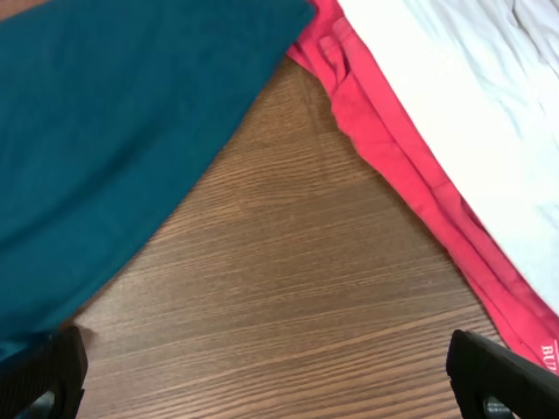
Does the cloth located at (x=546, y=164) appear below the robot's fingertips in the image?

No.

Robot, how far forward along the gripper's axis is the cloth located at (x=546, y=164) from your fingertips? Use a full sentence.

Depth-wise, along the approach, the cloth located at (x=546, y=164) lies in front of the fingers by 187 mm.

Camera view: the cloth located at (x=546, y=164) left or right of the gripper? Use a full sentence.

With respect to the fingers, the cloth located at (x=546, y=164) is located on the right.

